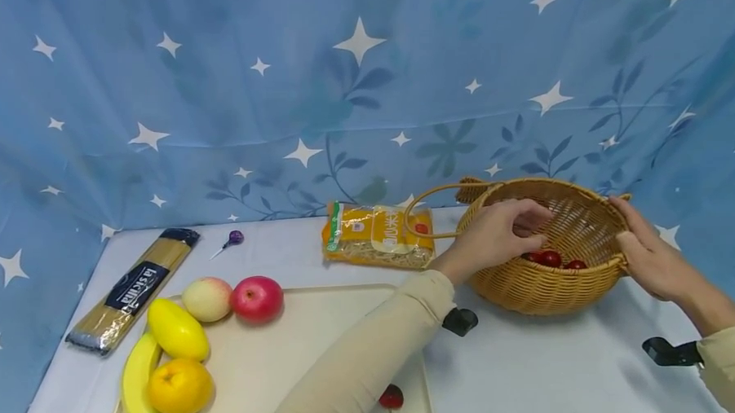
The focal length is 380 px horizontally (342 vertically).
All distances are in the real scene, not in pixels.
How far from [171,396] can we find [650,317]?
0.682m

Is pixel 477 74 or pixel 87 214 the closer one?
pixel 477 74

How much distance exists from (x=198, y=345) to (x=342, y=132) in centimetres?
41.7

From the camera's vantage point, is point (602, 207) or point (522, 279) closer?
point (522, 279)

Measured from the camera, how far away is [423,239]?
0.667 meters

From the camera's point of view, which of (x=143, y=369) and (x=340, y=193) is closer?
(x=143, y=369)

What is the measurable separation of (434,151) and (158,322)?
1.685 feet

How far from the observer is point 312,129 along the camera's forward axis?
0.594 metres

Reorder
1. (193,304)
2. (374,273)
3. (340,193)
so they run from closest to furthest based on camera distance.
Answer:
(193,304)
(374,273)
(340,193)

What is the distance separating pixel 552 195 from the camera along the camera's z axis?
2.178ft

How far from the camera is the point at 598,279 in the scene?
511 millimetres

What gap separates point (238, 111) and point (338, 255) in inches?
11.83

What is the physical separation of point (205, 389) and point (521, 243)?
45.3 cm

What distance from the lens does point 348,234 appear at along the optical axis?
679mm

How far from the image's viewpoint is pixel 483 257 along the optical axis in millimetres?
442

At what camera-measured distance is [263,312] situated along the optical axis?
1.780ft

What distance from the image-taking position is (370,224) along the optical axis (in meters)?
0.690

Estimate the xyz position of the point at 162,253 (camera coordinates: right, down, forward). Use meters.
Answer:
(-0.374, 0.094, 0.664)

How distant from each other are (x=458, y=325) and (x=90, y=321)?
1.810ft

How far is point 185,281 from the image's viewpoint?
0.631 metres

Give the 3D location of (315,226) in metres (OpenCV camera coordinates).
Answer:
(-0.104, 0.045, 0.757)

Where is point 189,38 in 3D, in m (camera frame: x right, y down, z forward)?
(-0.214, -0.224, 0.467)

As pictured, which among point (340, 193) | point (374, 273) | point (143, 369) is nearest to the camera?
point (143, 369)
